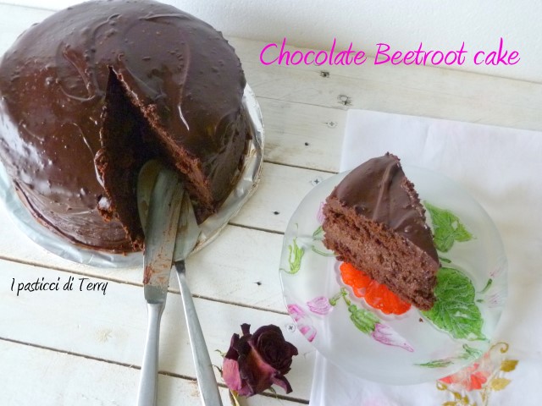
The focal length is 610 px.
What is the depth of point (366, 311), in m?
0.551
